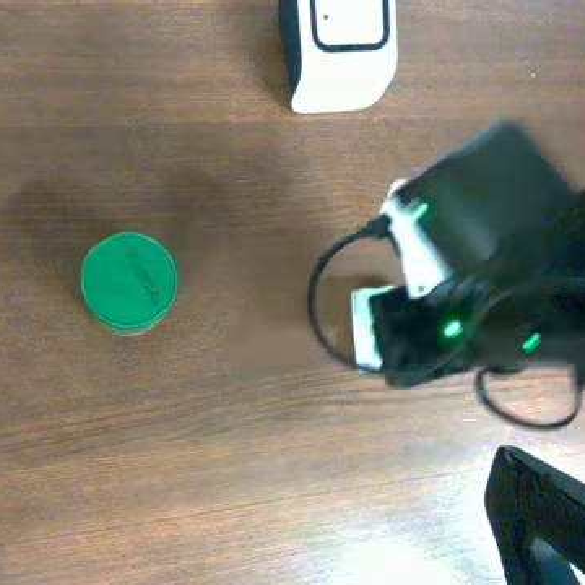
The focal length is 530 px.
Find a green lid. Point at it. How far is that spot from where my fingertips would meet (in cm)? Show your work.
Where the fingertips would meet: pixel (225, 480), depth: about 9.5 cm
Green lid: pixel (129, 275), depth: about 36.3 cm
Forward = object depth - fingertip depth = 36.3 - 9.5 = 26.8 cm
Right of the fingertips: about -6.9 cm
Down from the fingertips: about -4.6 cm
Distance = sqrt(forward^2 + right^2 + down^2) = sqrt(26.8^2 + (-6.9)^2 + (-4.6)^2) = 28.1 cm
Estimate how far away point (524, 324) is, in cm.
24.9
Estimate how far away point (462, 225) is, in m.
0.251
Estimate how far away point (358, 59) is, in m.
0.451
